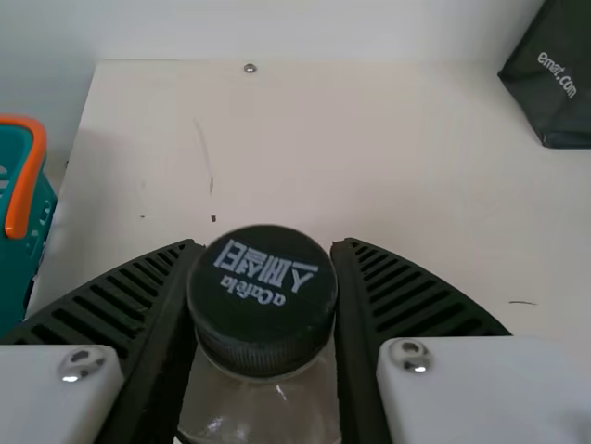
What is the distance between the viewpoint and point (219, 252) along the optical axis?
4.09 inches

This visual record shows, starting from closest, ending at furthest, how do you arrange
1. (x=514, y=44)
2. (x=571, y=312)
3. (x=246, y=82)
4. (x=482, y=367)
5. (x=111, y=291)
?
(x=482, y=367) < (x=111, y=291) < (x=571, y=312) < (x=246, y=82) < (x=514, y=44)

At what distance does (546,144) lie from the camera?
0.379 metres

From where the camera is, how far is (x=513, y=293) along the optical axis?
11.30 inches

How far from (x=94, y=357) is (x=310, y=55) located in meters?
0.429

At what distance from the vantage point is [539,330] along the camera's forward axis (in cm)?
27.2

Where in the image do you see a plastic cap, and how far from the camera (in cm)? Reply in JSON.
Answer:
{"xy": [263, 300], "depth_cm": 9.3}

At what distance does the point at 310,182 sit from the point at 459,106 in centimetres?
21.2

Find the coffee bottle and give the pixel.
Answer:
(260, 408)

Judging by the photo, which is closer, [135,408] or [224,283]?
[135,408]

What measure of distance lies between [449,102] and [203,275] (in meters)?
0.400

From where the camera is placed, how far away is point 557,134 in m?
0.374

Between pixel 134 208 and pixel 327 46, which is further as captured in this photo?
pixel 327 46

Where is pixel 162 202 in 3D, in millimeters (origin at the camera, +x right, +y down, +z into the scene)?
(-113, -16, 308)

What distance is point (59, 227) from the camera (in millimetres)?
288

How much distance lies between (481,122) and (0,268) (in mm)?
445

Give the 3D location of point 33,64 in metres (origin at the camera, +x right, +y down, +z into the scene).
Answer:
(-0.294, -0.177, 0.400)

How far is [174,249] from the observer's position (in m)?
0.116

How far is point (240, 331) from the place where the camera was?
0.086 metres
